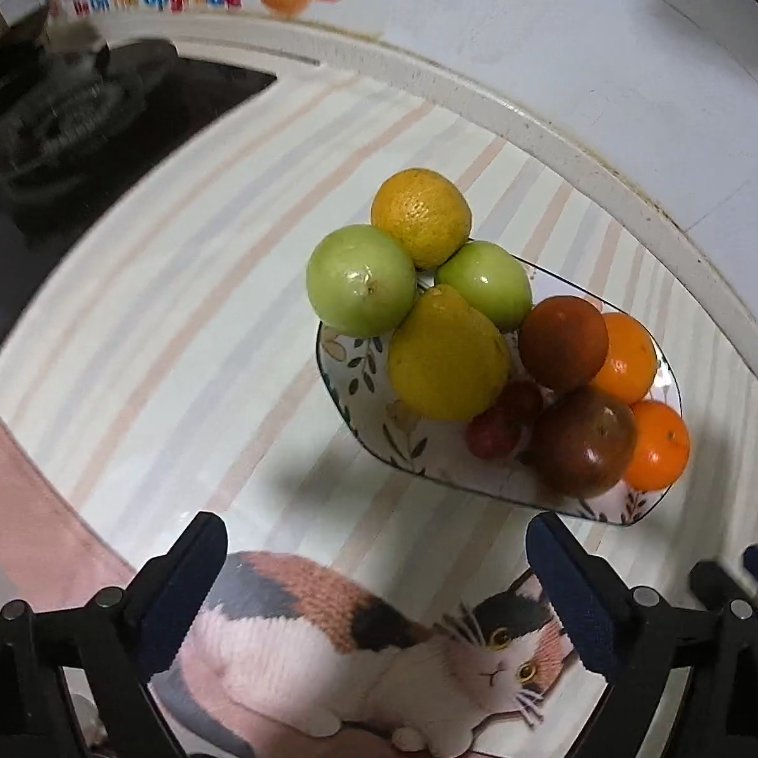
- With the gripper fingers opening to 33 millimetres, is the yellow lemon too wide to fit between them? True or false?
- true
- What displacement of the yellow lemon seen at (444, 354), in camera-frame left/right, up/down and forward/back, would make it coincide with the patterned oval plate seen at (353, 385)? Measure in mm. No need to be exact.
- left: 42 millimetres, down: 12 millimetres, forward: 39 millimetres
